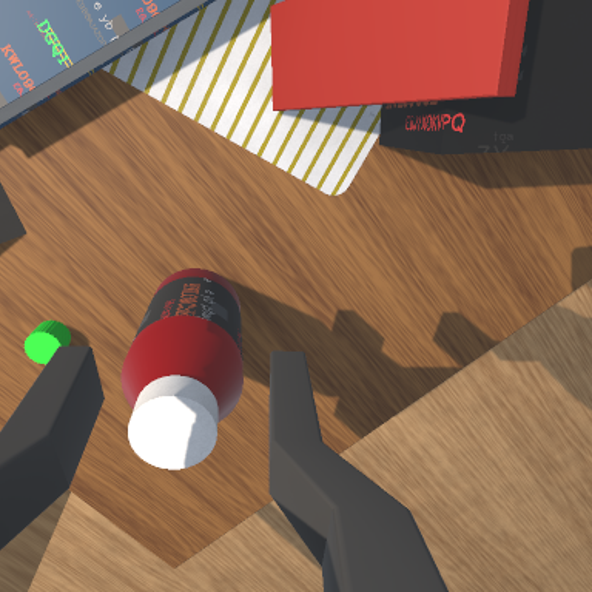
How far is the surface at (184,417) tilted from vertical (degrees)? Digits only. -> 90
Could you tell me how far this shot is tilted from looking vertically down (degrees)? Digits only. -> 22
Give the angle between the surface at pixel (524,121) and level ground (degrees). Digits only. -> 0
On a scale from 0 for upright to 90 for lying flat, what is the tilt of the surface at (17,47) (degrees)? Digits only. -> 90
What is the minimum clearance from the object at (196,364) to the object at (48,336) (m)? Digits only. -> 0.047
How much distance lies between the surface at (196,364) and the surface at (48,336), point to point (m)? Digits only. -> 0.115
